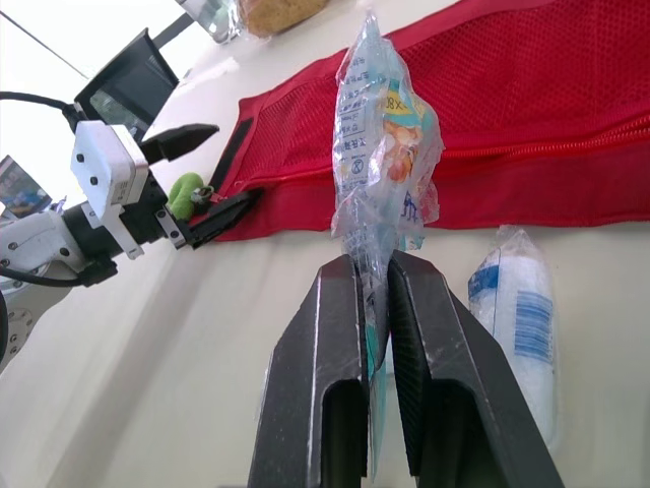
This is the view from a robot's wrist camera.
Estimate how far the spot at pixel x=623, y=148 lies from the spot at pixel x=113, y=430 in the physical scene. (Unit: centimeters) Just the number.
37.7
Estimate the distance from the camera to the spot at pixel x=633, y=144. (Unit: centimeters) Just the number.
16.1
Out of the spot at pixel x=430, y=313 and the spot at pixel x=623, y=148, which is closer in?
spot at pixel x=430, y=313
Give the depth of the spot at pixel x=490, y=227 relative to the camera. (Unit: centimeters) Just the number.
19.5
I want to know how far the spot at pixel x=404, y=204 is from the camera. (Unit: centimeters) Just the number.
9.8
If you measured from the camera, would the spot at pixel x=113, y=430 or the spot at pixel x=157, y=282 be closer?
spot at pixel x=113, y=430
